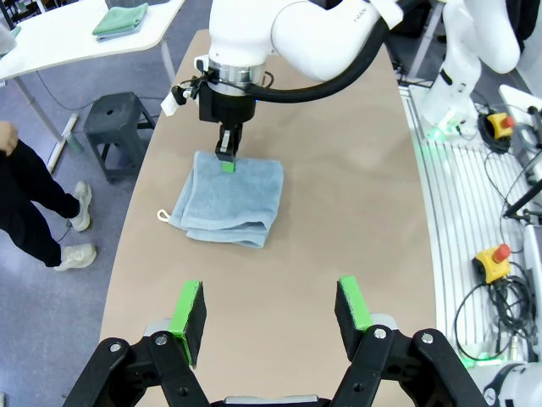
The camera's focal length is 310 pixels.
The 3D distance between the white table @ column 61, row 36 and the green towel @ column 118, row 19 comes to 35 centimeters.
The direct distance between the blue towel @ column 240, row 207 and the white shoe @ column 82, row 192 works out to 135 centimeters.
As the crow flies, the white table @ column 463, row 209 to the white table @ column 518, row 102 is 66 centimeters.
